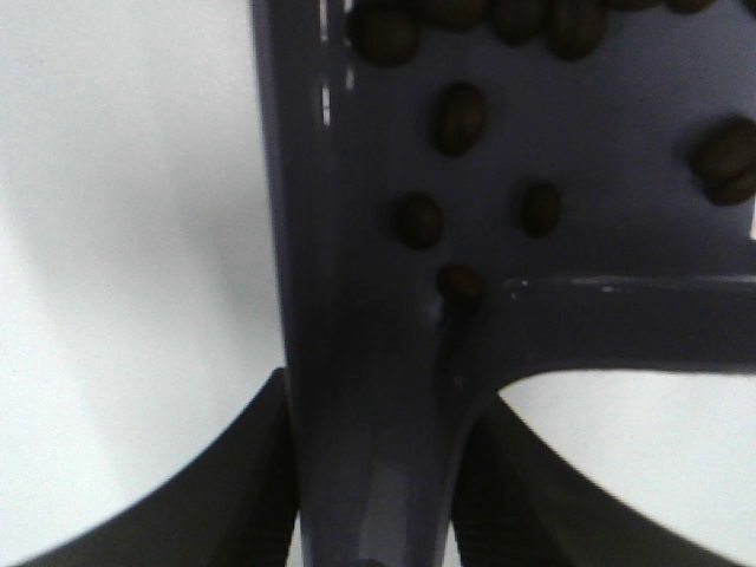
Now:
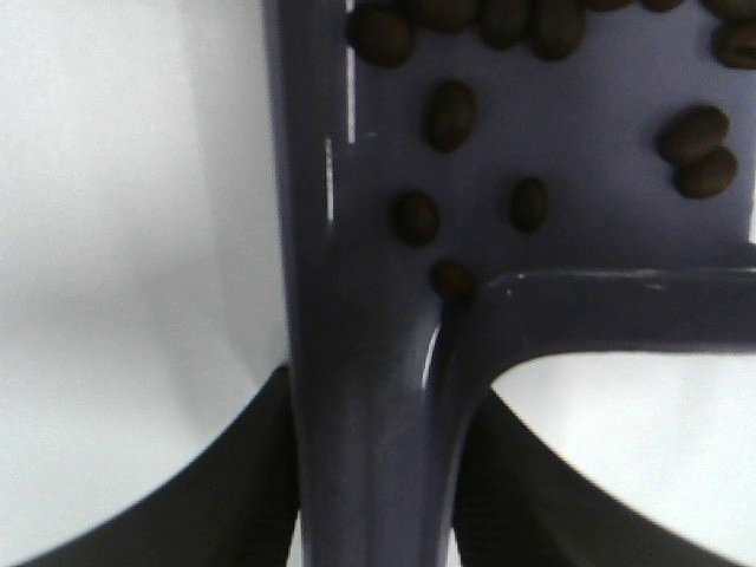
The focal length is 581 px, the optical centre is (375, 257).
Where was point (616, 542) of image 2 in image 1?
on the gripper
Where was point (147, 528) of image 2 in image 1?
on the gripper
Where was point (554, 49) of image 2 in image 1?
moved
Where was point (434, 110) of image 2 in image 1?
moved
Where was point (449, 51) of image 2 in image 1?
moved
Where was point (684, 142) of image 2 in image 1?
moved
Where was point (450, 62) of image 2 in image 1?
moved
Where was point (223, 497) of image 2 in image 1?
on the gripper
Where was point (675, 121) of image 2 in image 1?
moved
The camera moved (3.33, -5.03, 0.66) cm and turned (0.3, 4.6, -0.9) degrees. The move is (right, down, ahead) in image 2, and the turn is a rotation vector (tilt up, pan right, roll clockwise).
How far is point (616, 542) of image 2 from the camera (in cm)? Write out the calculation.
Same point in image 1: it moves with the camera, so can't triangulate
Depth ≈ 6.4 cm
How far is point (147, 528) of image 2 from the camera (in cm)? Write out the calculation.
Same point in image 1: it moves with the camera, so can't triangulate
Depth ≈ 6.5 cm
